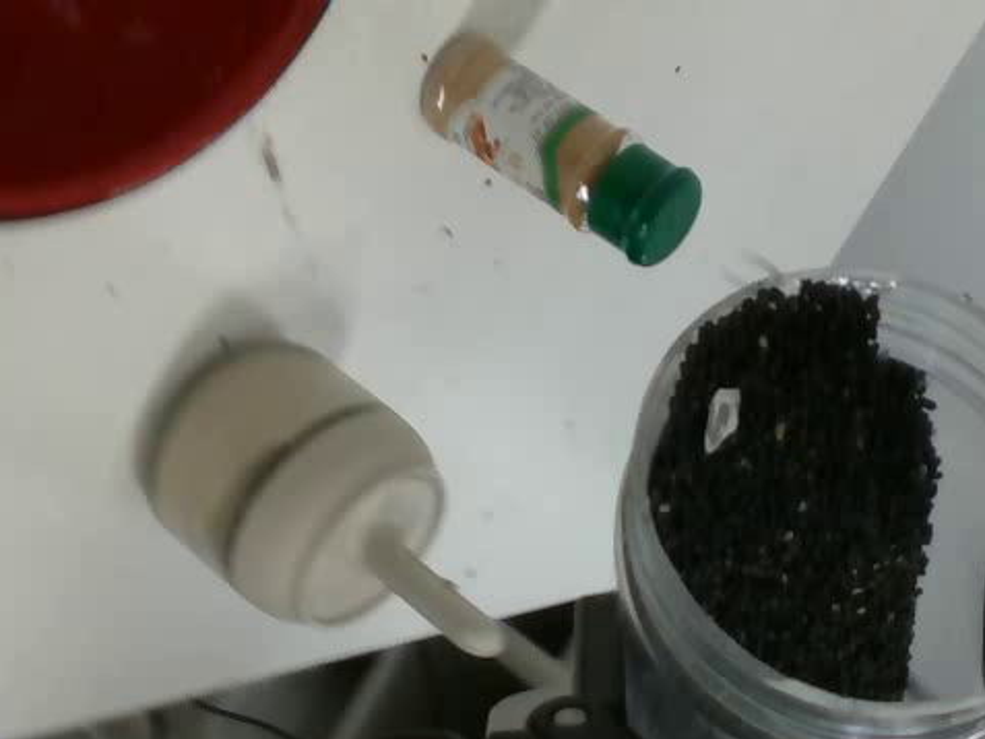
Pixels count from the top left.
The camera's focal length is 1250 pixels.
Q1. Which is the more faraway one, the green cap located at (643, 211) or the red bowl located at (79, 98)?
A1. I think the green cap.

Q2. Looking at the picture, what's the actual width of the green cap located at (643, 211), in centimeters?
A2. 3.6 cm, roughly.

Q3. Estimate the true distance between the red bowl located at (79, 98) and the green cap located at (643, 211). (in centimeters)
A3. That's roughly 17.9 cm.

